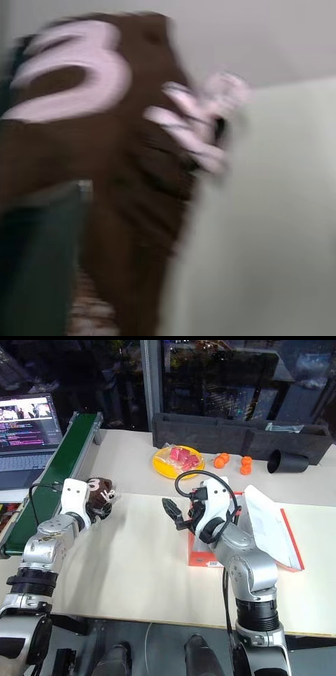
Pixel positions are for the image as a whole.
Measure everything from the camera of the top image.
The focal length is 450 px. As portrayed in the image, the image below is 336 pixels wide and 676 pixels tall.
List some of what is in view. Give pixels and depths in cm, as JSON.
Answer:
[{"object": "dark brown boot", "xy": [99, 209], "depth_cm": 12.0}]

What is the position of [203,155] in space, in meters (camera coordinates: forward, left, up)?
(0.151, -0.012, 0.004)

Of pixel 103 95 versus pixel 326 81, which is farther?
pixel 326 81

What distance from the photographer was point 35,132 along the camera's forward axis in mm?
131

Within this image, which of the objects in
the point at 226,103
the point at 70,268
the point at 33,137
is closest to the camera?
the point at 70,268

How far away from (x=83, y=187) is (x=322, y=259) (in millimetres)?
94

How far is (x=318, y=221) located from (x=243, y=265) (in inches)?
1.34

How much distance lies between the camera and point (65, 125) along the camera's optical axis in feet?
0.444

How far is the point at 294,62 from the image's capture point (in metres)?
0.227

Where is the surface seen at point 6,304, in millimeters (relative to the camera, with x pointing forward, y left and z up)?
(65, 23, -19)

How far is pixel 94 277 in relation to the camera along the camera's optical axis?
11.6 cm

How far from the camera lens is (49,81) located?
5.96 inches

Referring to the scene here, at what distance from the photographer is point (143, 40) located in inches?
6.68

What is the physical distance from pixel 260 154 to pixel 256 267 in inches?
2.08

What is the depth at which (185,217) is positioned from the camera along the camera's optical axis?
0.143 metres

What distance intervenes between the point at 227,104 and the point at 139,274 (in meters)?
0.084

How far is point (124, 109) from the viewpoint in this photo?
14.4 cm

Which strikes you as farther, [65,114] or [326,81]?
[326,81]
